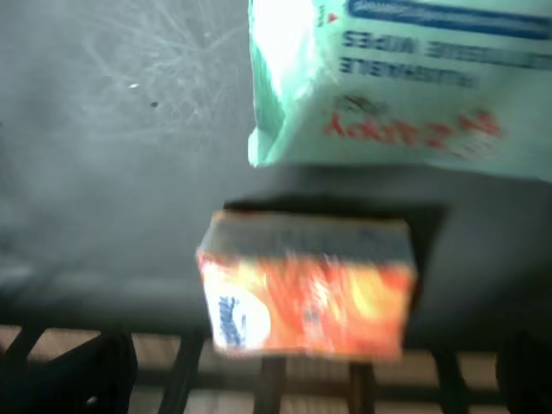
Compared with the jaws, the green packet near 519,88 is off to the right.
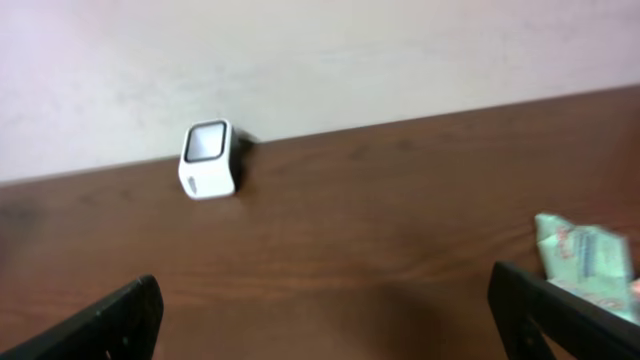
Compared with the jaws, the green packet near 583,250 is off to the right.
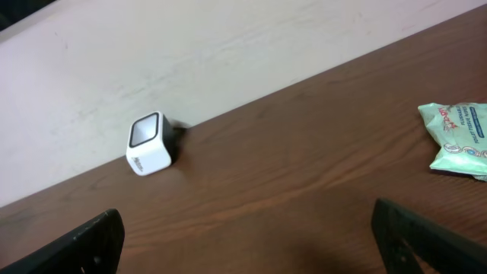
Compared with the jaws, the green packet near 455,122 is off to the right.
